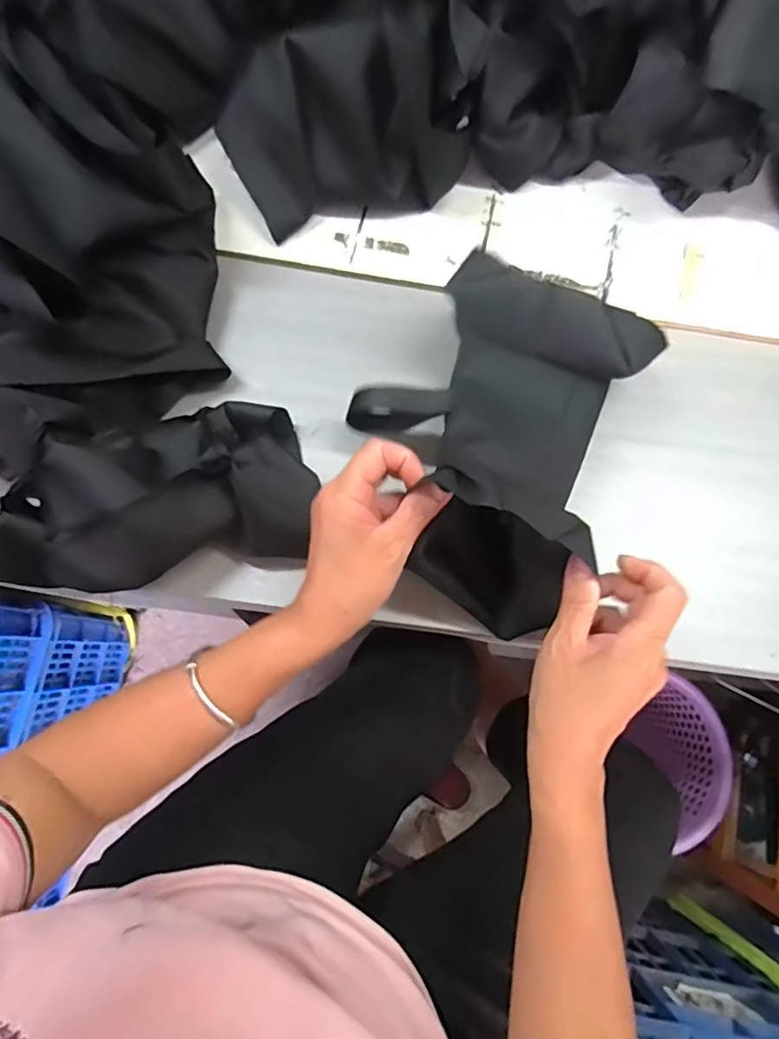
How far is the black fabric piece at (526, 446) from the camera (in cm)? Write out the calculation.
Edges: (616, 307), (412, 572)
True span ≈ 23.9 cm
Span in the image = √((616 − 412)² + (572 − 307)²) = 334 px
Focal length ≈ 540 px
Depth = focal length × true span ÷ span in the image = 540 × 23.9 ÷ 334 = 38.6 cm
